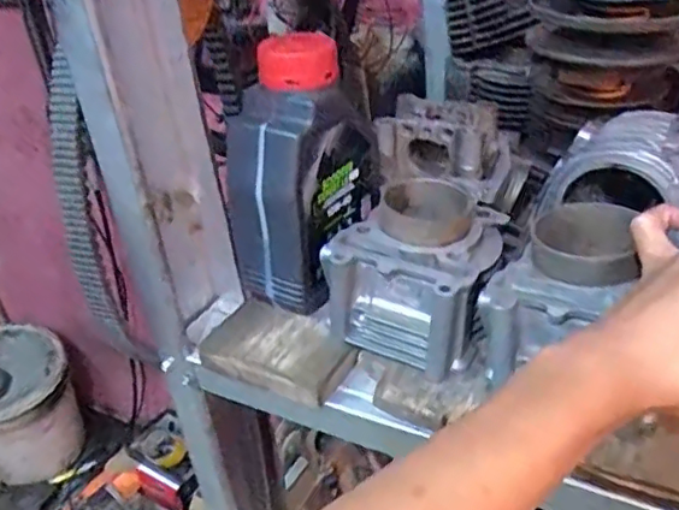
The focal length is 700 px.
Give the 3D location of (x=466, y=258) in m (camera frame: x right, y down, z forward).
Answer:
(0.084, 0.002, 0.463)

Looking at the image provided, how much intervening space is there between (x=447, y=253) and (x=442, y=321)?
4.8cm

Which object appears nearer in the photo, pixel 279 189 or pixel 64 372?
pixel 279 189

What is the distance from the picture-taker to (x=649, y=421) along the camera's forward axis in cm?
40.9

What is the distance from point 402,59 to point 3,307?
1.426 metres

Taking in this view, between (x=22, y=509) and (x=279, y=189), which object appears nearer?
(x=279, y=189)

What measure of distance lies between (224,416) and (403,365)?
232mm

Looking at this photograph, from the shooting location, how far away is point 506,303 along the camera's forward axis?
1.340 ft

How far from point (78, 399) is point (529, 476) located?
1.612 m

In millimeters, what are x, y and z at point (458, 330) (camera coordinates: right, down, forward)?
(77, 49, 453)

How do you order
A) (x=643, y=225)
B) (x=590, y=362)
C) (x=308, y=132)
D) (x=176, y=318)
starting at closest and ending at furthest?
(x=590, y=362) → (x=643, y=225) → (x=308, y=132) → (x=176, y=318)

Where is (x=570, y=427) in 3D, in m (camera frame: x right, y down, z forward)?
(0.103, 0.077, 0.312)

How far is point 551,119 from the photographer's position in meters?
0.659

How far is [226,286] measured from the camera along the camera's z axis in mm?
595

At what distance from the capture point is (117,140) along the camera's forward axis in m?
0.429

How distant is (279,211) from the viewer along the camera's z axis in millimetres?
474

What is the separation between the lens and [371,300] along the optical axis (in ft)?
1.560

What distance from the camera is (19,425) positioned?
5.371 ft

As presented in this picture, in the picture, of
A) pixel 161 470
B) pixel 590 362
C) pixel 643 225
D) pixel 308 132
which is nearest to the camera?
pixel 590 362

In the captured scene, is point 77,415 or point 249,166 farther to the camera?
point 77,415

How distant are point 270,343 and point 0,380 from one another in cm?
135.9

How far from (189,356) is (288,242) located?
0.391ft

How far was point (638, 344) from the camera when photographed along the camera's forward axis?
0.324 m
